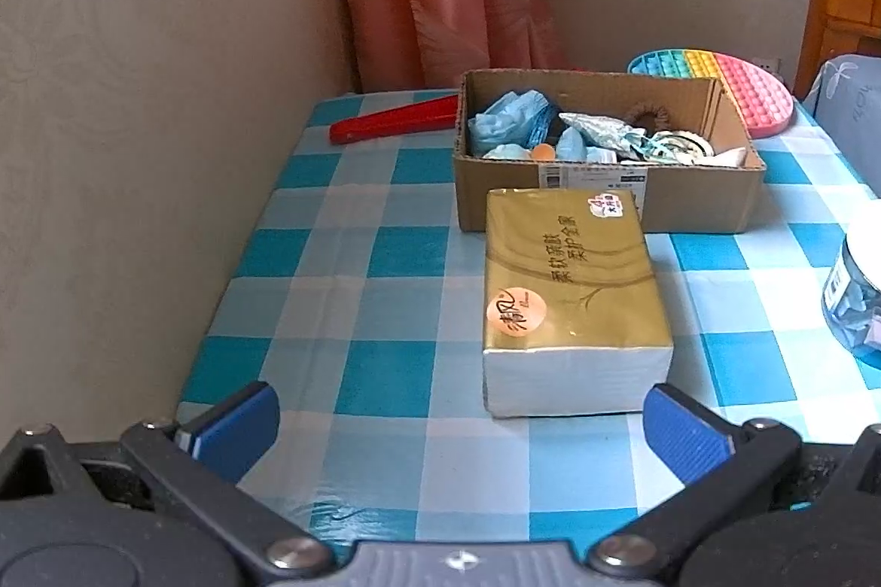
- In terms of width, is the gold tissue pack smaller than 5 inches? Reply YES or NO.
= YES
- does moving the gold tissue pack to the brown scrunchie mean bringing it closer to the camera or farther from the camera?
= farther
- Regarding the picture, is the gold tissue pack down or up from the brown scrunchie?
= down
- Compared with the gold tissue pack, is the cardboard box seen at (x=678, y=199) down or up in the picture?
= up
